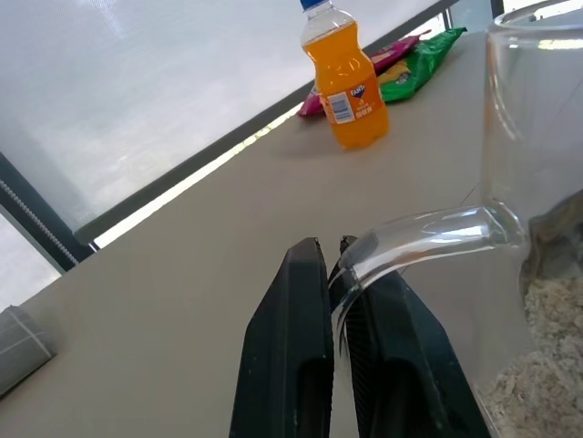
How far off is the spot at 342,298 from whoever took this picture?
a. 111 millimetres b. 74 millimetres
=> b
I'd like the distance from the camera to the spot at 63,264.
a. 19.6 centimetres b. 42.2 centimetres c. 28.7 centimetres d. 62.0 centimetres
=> d
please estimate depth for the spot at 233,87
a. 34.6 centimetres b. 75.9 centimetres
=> b
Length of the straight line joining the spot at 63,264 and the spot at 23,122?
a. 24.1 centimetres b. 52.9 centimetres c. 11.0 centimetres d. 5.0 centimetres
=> a
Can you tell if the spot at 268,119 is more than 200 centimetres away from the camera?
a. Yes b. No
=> b
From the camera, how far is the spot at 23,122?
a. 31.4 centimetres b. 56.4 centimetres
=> b
